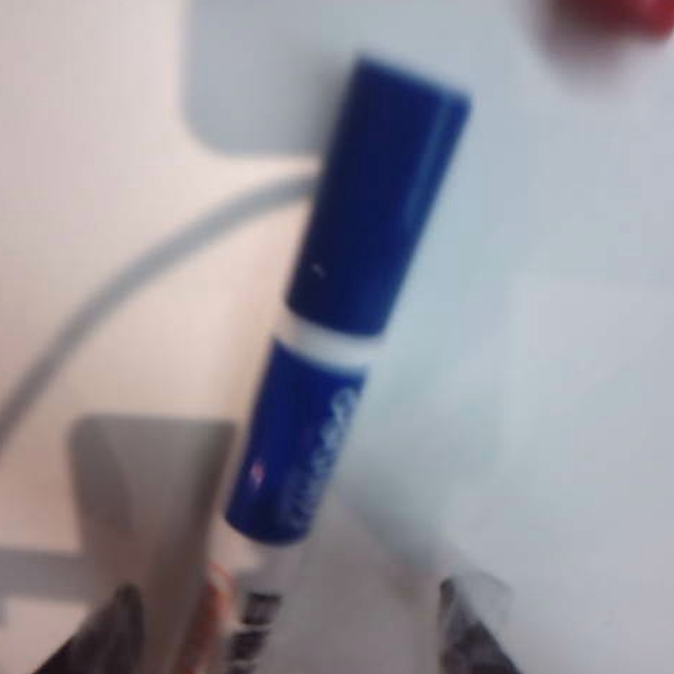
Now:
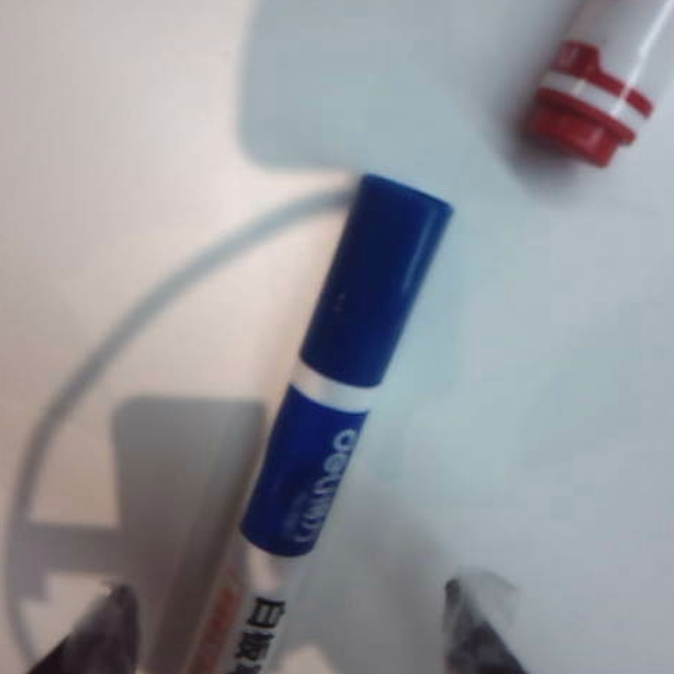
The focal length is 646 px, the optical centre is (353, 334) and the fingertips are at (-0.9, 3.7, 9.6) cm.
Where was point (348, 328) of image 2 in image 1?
[344, 262]
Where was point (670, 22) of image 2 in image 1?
out of view
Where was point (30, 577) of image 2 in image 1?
out of view
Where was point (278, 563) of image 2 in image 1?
[272, 553]
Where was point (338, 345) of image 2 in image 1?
[333, 286]
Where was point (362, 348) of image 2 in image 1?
[362, 286]
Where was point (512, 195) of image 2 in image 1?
[543, 88]
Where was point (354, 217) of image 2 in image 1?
[347, 117]
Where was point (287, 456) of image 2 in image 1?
[270, 430]
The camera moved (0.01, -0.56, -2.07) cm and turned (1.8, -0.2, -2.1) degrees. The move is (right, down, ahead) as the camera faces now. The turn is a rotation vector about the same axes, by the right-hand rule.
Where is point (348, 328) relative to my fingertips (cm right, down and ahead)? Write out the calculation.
Match in image 1: (344, 262)
Lens distortion: small
Without the rotation = (344, 262) rotated by (-1.8, 0.2, 2.1) degrees = (349, 282)
Disparity in y = 282 - 328 = -46 px
Pixels from centre = 282 - 334 = -52 px
Depth = (focal length · move down - pixels from centre · move ahead) / disparity = (646 · (-0.56) - (-52) · (-2.07)) / (-46) = (-361.76 - 107.64) / (-46) = -469.4 / (-46) = 10.2 cm
Right of the camera = (x - centre x) · depth / focal length = (348 - 353) · 10.2 / 646 = -0.1 cm
Down from the camera = (y - centre y) · depth / focal length = (328 - 334) · 10.2 / 646 = -0.1 cm
Offset = (right, down, depth) - fingertips = (-0.1, -0.1, 10.2) - (-0.9, 3.7, 9.6) = (0.8, -3.8, 0.6) cm
Would the fingertips close on that exact spot? no
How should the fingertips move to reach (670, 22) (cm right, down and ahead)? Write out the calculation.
Match in image 1: out of view, so can't triangulate
Depth ≈ 8.5 cm
Right of the camera = (x - centre x) · depth / focal length = (670 - 353) · 8.5 / 646 = 4.2 cm
Down from the camera = (y - centre y) · depth / focal length = (22 - 334) · 8.5 / 646 = -4.1 cm
Offset = (right, down, depth) - fingertips = (4.2, -4.1, 8.5) - (-0.9, 3.7, 9.6) = (5.1, -7.8, -1.1) cm
Would the fingertips close on that exact spot? no
